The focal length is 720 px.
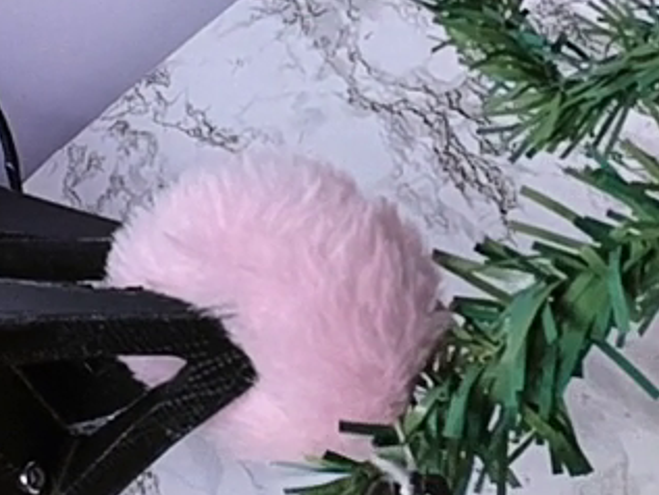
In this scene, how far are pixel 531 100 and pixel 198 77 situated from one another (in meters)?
0.415

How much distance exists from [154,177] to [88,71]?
0.175 m

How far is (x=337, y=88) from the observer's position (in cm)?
45.0

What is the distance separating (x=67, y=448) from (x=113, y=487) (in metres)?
0.015

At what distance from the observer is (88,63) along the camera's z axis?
0.586 metres

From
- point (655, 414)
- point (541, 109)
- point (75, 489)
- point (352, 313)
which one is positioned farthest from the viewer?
point (655, 414)

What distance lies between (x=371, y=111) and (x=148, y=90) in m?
0.227

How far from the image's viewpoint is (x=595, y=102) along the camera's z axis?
0.158 m

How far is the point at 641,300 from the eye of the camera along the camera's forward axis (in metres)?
0.107

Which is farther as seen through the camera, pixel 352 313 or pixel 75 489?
pixel 75 489

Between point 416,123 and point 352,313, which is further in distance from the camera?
point 416,123

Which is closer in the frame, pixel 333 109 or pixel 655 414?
pixel 655 414

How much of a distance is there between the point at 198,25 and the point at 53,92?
0.478ft

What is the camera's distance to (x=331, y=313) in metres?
0.115

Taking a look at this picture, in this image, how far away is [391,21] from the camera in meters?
0.467

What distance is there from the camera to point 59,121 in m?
0.596

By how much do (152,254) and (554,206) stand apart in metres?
0.244

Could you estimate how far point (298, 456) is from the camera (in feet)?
0.424

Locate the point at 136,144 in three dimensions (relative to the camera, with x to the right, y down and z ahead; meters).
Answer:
(-0.144, -0.074, 0.518)

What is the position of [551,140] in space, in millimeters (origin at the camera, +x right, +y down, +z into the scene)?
(52, -25, 162)

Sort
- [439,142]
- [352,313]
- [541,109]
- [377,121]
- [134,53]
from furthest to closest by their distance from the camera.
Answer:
[134,53] → [377,121] → [439,142] → [541,109] → [352,313]

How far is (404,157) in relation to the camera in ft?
1.268

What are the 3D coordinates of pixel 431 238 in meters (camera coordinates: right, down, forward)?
(0.049, -0.004, 0.347)
